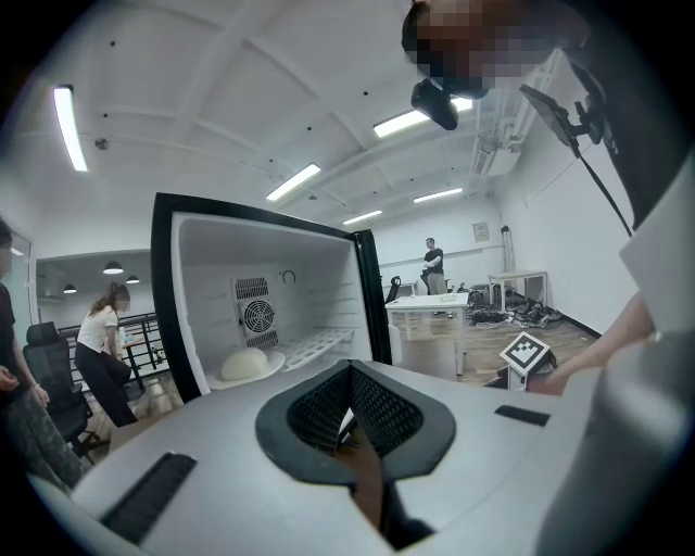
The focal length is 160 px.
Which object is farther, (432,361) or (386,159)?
(386,159)

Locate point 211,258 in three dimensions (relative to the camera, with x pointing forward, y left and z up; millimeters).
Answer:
(274, 272, 41)

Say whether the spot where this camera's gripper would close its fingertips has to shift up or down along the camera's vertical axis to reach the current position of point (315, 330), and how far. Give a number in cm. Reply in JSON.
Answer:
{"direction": "down", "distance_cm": 11.2}

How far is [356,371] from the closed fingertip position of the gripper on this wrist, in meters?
0.01

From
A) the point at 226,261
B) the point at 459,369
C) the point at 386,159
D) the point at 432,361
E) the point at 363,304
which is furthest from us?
the point at 386,159

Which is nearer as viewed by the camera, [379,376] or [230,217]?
[379,376]

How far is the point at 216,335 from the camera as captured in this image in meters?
0.30

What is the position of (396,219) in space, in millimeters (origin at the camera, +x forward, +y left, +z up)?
(5213, -1686, 2000)

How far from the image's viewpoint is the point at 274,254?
375 mm

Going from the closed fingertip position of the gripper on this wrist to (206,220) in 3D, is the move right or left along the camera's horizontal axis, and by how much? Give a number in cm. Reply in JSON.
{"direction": "left", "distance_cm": 17.5}

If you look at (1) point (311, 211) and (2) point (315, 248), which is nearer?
(2) point (315, 248)

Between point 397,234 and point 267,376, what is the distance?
221.19 inches

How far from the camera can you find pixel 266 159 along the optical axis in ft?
8.51

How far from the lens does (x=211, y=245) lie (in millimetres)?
219

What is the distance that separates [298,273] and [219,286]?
9.64 inches

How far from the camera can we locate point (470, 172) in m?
2.81

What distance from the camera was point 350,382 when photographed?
0.10 meters

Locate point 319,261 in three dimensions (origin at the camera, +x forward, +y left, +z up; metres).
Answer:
(0.491, 0.081, 0.055)

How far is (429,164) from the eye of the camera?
3.14m

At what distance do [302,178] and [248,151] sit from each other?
4.235ft

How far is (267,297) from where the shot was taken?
426 millimetres

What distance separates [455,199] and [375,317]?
5.65 m

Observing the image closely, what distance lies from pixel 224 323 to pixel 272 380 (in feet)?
1.12

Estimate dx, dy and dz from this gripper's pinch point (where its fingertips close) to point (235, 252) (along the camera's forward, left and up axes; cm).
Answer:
(17.6, 22.8, 10.6)

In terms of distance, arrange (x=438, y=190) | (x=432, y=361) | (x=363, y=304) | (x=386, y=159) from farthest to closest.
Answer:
(x=438, y=190) → (x=386, y=159) → (x=432, y=361) → (x=363, y=304)

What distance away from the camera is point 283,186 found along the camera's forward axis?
2.46 metres

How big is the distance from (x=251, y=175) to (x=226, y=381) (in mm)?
4041
